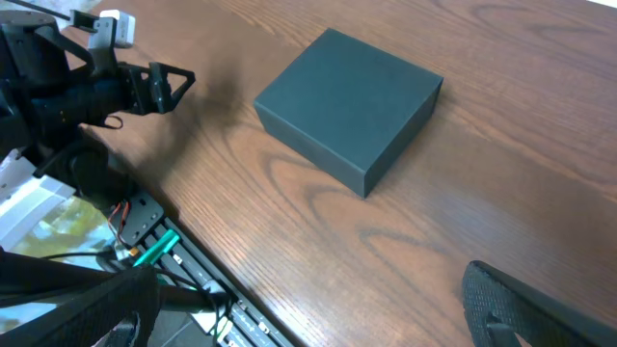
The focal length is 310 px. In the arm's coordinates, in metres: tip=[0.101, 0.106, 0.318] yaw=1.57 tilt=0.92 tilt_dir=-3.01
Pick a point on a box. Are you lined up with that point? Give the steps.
Box: at (345, 106)
Where the gripper would land if lowered vertically: (353, 323)
Error right in the image: about 0.010 m, ignoring height (the point only appears left of the landing spot because of the viewpoint)
Error up in the image: about 0.264 m
Image right, in the arm's axes = (cos(yaw), sin(yaw)) = (cos(1.57), sin(1.57)) = (0.001, 1.000)
Image up, in the arm's axes = (-sin(yaw), cos(yaw)) = (-1.000, 0.001)
Move = error right * image right + error up * image up = 0.010 * (0.001, 1.000) + 0.264 * (-1.000, 0.001) = (-0.264, 0.010) m
New position = tip + move = (0.101, 0.106) + (-0.264, 0.010) = (-0.163, 0.116) m
Distance to move = sqrt((-0.264)^2 + 0.010^2) = 0.264 m
Lined up (within 0.02 m)? 0.264 >= 0.02, so no
